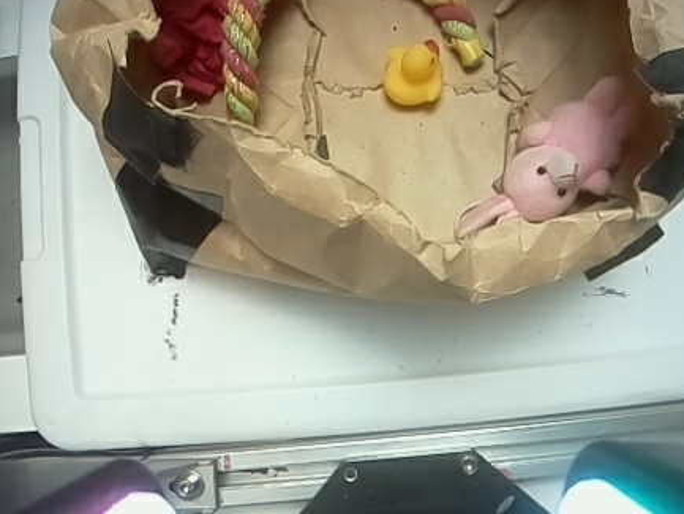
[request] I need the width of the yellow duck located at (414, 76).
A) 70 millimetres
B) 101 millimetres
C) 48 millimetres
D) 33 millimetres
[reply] D
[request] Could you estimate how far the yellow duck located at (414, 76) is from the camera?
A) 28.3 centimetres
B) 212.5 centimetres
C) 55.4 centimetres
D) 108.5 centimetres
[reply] A
